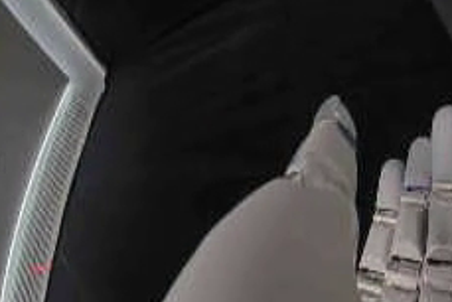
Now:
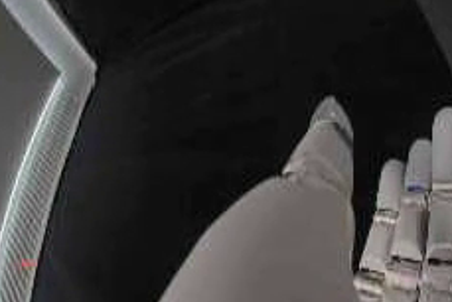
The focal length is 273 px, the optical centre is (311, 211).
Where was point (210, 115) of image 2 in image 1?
[222, 117]
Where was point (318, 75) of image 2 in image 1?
[329, 75]
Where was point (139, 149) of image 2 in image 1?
[151, 152]
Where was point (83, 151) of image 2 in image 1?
[95, 155]
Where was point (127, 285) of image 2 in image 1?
[141, 288]
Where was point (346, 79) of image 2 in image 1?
[359, 80]
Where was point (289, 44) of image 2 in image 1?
[300, 45]
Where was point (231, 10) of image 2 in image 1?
[241, 12]
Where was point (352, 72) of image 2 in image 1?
[364, 72]
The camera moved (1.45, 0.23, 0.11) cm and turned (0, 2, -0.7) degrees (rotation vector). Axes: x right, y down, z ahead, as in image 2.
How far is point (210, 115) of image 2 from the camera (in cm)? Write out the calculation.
Same point in image 1: (222, 117)
Lens distortion: too large to triangulate
Depth by eye: about 91.8 cm
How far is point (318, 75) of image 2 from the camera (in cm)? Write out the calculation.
Same point in image 1: (329, 75)
Lens distortion: too large to triangulate
Depth by eye: about 86.0 cm
